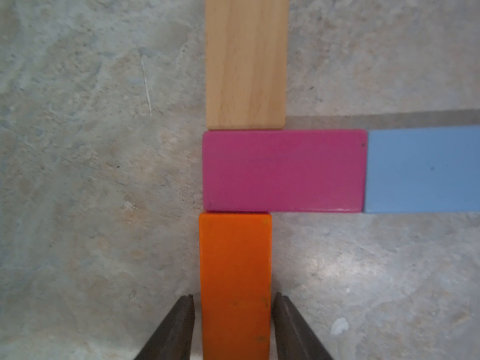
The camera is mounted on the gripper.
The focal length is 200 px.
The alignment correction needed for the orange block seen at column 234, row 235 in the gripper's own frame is 0mm left and 37mm up.
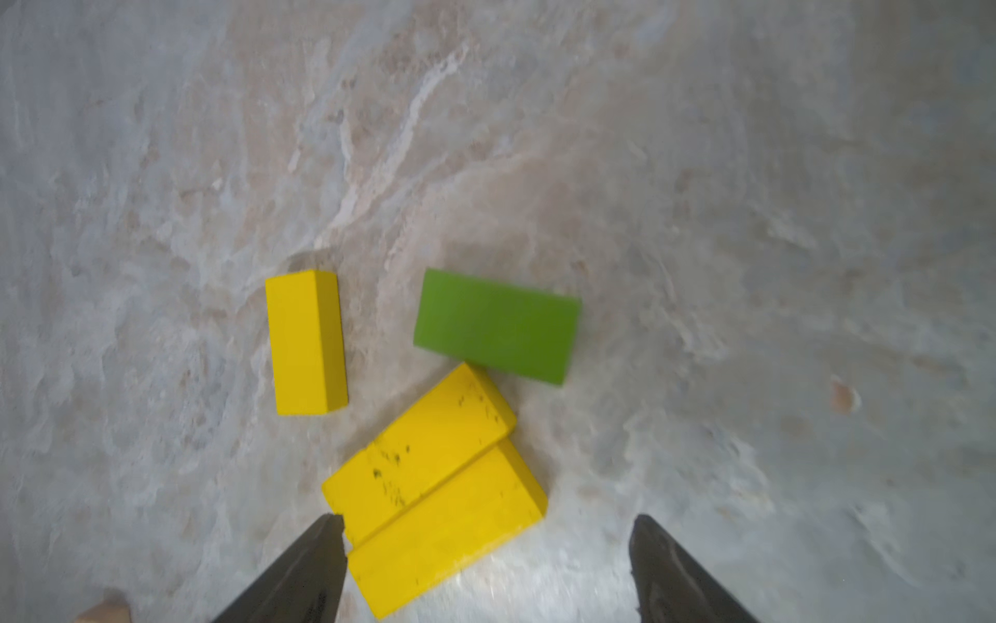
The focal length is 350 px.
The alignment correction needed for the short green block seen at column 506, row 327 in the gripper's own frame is 8mm right and 30mm up.
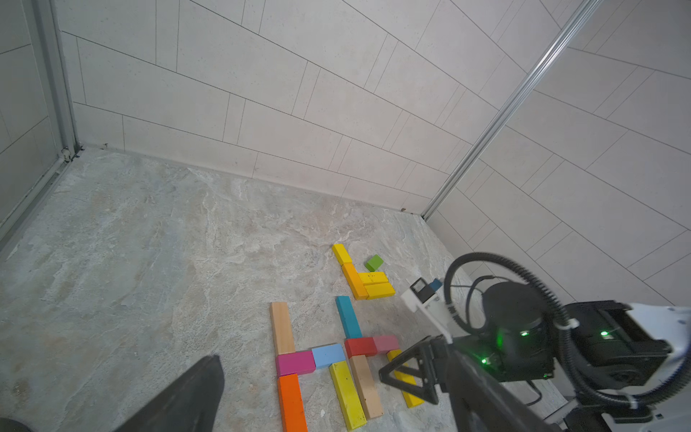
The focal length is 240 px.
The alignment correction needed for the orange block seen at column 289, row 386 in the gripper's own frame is 66mm left and 257mm down.
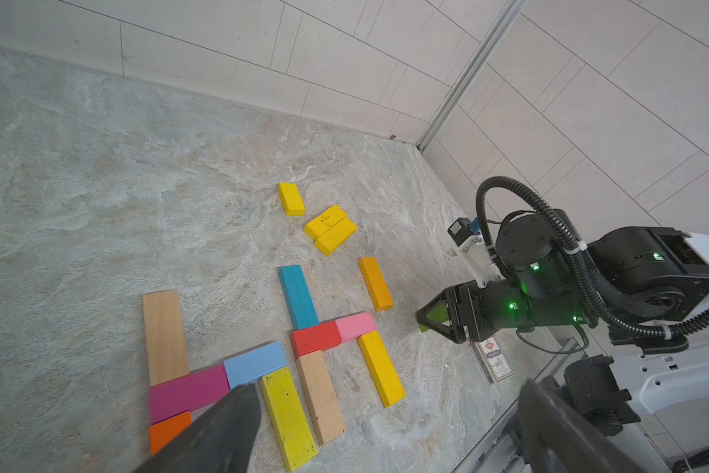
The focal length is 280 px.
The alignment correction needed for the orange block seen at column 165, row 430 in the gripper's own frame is 191mm left and 158mm down.
